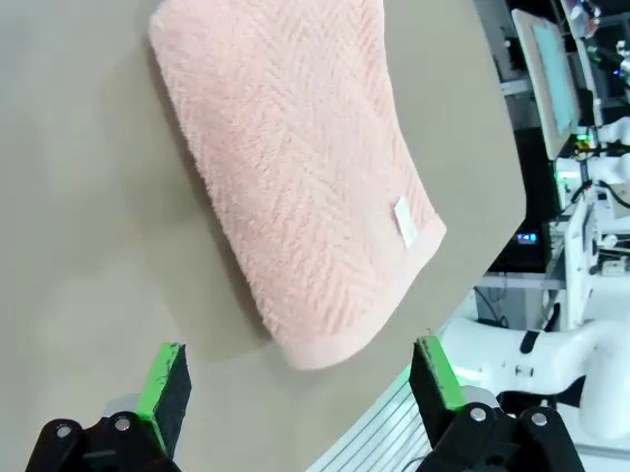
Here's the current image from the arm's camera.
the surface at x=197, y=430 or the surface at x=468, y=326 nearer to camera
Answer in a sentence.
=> It looks like the surface at x=197, y=430 is nearer.
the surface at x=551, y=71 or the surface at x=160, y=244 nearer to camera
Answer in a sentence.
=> It looks like the surface at x=160, y=244 is nearer.
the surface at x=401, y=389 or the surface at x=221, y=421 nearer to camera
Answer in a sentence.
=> It looks like the surface at x=221, y=421 is nearer.
